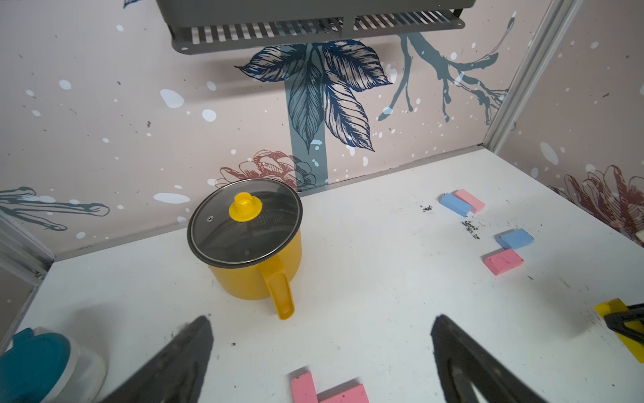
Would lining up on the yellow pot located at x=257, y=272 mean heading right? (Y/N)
N
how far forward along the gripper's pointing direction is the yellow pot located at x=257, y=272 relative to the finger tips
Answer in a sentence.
Along the tool axis, the yellow pot located at x=257, y=272 sits beyond the tool tip by 0.170 m.
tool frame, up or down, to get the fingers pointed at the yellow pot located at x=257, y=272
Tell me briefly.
Shift down.
